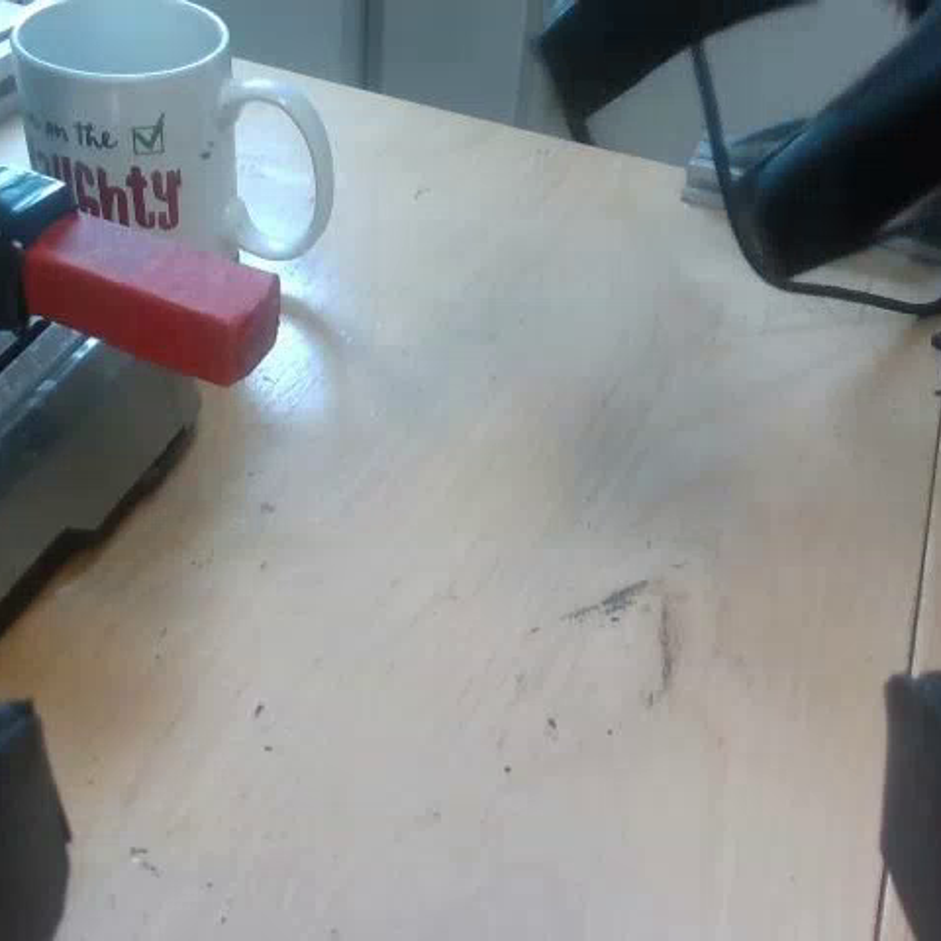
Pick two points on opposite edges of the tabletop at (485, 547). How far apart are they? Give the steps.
Actual size: about 25.8 cm
Opposite edges: (145, 504), (911, 602)
Size in the image = sqrt((911 - 145)^2 + (602 - 504)^2) = 772 px
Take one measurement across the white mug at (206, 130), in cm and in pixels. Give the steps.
Actual size: about 11.3 cm
Opposite edges: (24, 130), (324, 130)
Size in the image = 324 - 24 = 300 px
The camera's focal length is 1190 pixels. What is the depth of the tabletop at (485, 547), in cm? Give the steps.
Depth = focal length * actual size / size in the image = 1190 * 25.8 / 772 = 39.8 cm
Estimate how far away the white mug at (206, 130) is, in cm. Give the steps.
Depth = focal length * actual size / size in the image = 1190 * 11.3 / 300 = 44.8 cm
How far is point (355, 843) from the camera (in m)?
0.315
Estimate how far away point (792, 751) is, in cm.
34.7
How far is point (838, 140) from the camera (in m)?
0.203
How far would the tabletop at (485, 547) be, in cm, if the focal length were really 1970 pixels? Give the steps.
Depth = focal length * actual size / size in the image = 1970 * 25.8 / 772 = 65.8 cm
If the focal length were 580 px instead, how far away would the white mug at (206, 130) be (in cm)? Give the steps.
Depth = focal length * actual size / size in the image = 580 * 11.3 / 300 = 21.8 cm
